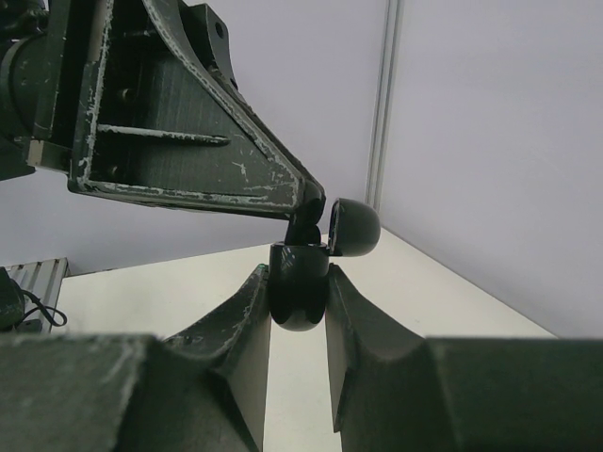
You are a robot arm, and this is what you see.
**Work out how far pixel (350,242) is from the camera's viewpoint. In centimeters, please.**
11.9 centimetres.

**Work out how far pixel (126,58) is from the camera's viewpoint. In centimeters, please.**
14.0 centimetres.

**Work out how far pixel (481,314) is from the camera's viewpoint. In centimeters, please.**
60.8 centimetres.

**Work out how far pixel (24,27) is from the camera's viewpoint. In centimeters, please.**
18.1 centimetres.

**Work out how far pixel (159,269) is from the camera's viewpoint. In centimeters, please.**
69.9 centimetres.

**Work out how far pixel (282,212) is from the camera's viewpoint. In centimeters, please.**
12.6 centimetres.

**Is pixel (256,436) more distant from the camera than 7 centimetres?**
Yep.

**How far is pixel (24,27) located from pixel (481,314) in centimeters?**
65.7 centimetres.

